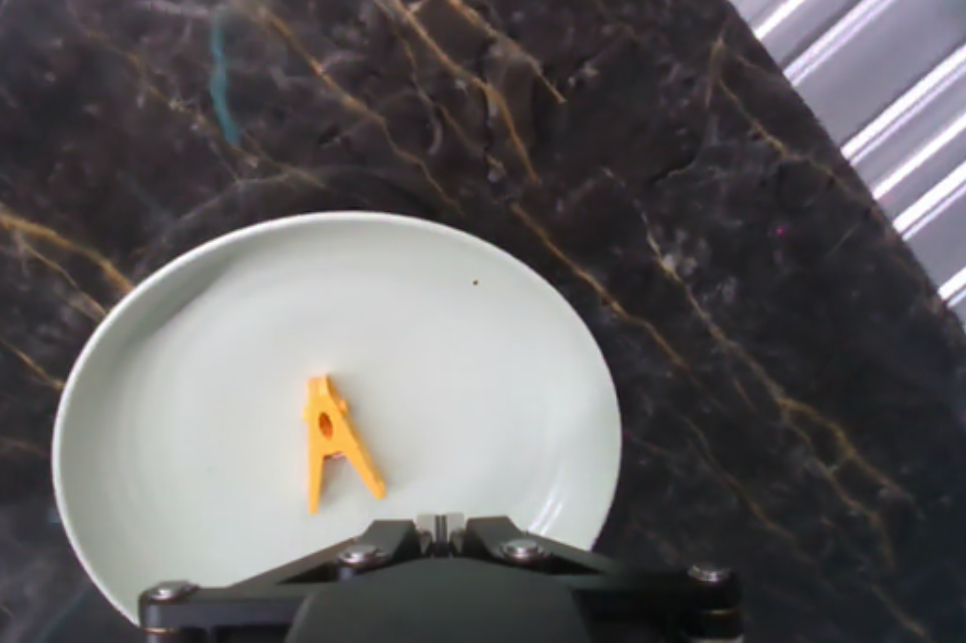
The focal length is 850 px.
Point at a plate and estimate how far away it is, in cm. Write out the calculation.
Pixel: (373, 297)
Edge pixels: (53, 444), (600, 356)
Span in the image = √((600 - 53)² + (444 - 356)²) = 554 px
Actual span ≈ 18.6 cm
Distance from the camera = focal length × actual span / span in the image = 850 × 18.6 / 554 = 28.5 cm
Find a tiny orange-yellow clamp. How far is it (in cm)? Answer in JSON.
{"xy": [335, 439], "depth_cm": 31.4}
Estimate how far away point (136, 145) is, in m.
0.275
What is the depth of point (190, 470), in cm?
32.2
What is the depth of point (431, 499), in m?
0.343
